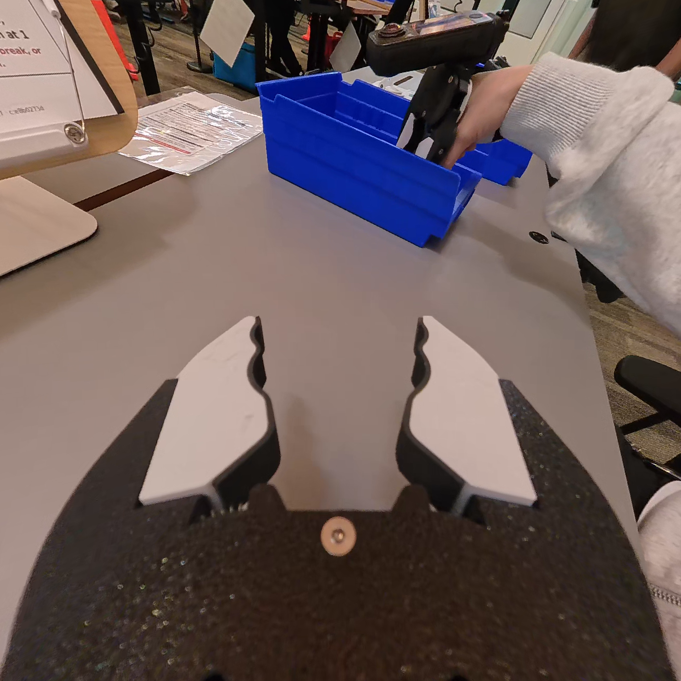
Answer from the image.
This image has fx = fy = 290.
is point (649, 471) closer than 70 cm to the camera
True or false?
True.

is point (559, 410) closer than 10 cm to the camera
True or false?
False.

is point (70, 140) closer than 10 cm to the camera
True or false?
False.

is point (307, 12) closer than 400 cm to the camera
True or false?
True.

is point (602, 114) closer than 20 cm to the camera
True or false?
False.

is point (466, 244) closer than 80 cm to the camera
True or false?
True.

